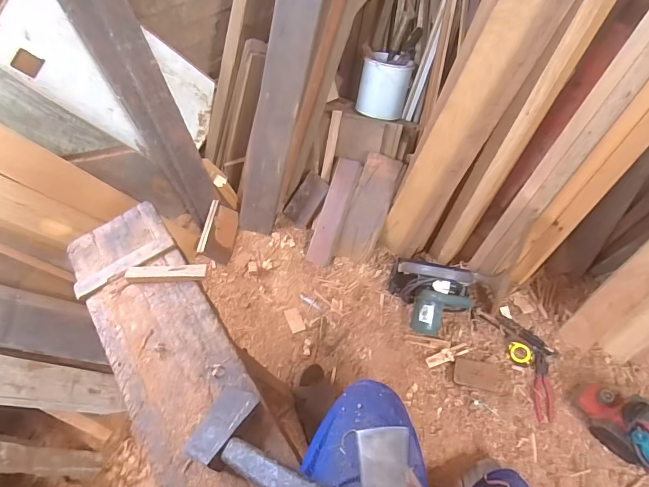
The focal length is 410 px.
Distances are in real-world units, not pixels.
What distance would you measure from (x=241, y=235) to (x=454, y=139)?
0.776m

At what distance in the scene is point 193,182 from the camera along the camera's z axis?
1.364 metres

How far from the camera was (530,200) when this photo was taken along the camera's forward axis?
1.097 meters

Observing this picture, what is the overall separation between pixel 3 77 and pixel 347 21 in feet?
3.092

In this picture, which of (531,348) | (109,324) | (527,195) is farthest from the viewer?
(531,348)

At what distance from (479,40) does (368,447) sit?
995mm

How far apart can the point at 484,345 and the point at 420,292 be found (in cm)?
25.6

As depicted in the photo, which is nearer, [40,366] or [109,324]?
[109,324]

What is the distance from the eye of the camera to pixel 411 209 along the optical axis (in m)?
1.303

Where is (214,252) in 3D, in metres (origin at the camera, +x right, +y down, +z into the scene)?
(-0.372, 0.030, 1.388)

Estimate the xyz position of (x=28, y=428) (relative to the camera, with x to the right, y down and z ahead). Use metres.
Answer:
(-0.746, 0.466, 1.038)

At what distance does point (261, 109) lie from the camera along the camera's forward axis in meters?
1.254

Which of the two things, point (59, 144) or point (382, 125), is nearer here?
point (59, 144)

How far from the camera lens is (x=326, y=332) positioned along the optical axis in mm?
1311

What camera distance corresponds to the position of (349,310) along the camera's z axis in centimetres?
135.3

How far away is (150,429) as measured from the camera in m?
0.635

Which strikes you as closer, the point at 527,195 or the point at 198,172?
the point at 527,195

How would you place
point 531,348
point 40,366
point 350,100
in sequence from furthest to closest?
point 350,100 → point 531,348 → point 40,366

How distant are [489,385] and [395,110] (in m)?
0.959

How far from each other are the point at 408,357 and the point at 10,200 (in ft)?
3.814

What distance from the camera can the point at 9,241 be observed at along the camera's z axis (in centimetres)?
101.4

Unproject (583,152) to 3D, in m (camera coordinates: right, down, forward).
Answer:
(0.620, -0.216, 0.978)

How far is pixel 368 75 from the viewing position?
4.559ft
